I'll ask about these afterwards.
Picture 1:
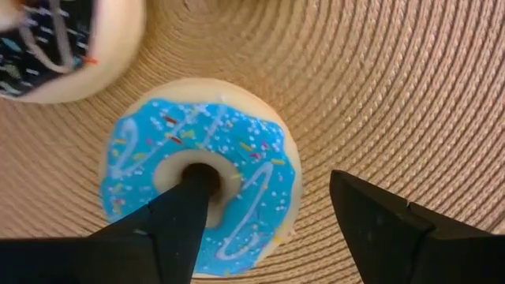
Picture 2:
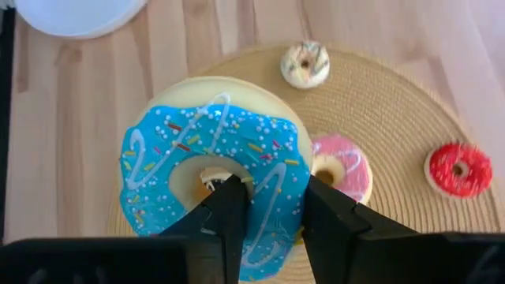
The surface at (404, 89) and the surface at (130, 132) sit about 25.8 cm from each other.
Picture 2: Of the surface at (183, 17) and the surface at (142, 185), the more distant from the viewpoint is the surface at (183, 17).
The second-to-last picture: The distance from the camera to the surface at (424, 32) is 10.8 cm.
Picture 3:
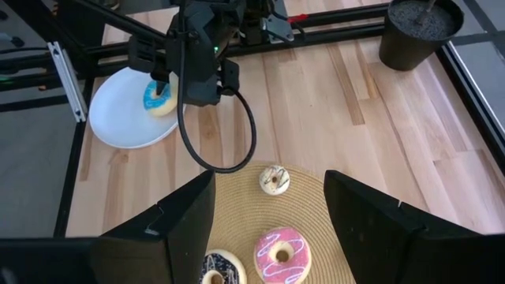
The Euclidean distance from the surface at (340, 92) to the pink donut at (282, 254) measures 31.2 cm.
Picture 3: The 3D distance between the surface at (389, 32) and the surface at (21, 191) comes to 173.4 cm.
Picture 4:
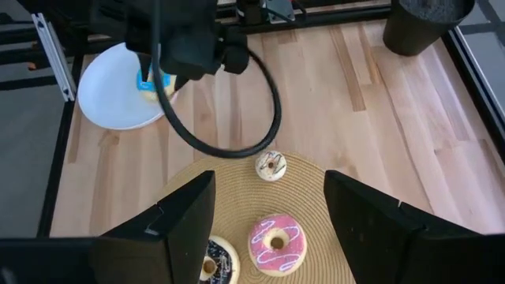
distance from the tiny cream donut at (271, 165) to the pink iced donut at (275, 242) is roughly 11.5 cm
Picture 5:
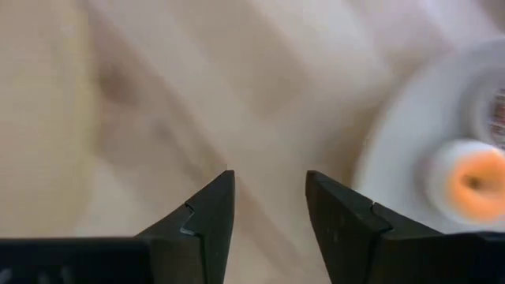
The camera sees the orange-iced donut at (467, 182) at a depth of 14.0 cm.
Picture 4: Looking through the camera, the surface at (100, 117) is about 45.5 cm away.
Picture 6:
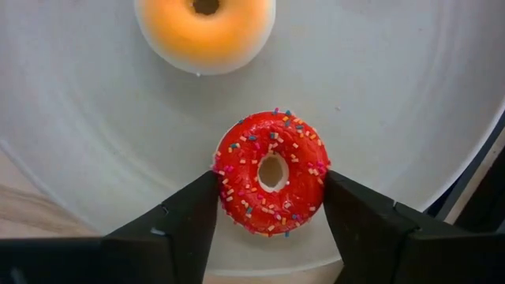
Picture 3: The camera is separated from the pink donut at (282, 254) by 36.9 cm.
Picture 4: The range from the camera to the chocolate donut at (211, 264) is 35.1 cm.
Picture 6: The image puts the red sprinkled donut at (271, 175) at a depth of 11.0 cm.
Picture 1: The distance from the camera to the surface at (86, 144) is 12.1 cm.
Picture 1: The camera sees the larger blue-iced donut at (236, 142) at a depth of 8.8 cm.
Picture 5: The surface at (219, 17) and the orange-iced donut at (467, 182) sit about 17.1 cm from each other.
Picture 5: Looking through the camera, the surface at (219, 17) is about 15.6 cm away.
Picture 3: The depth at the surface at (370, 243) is 7.7 cm.
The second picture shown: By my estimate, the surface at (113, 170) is 27.9 cm from the camera.
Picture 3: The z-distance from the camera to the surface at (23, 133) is 147.6 cm.
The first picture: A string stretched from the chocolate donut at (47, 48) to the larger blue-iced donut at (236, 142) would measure 7.0 cm.
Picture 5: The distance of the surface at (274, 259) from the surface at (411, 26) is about 17.1 cm.
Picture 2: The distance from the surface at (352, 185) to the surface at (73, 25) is 36.7 cm.
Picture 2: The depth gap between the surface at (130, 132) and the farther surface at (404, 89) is 16.4 cm.
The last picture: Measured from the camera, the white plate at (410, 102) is 11.5 cm away.
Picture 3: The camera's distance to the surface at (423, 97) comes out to 47.5 cm.
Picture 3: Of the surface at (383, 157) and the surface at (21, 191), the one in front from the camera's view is the surface at (383, 157).
